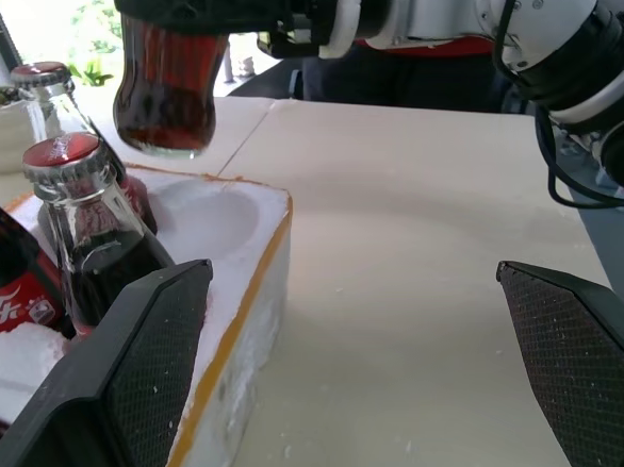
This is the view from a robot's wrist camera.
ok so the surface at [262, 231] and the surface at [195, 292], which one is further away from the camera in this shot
surface at [262, 231]
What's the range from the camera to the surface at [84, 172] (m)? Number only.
0.152
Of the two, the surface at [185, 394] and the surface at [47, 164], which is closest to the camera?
surface at [185, 394]
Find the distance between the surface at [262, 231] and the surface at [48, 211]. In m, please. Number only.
0.112
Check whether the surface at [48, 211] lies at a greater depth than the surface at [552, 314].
yes
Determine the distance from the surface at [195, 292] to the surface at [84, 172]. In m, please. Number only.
0.090
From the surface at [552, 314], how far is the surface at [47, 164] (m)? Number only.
0.158
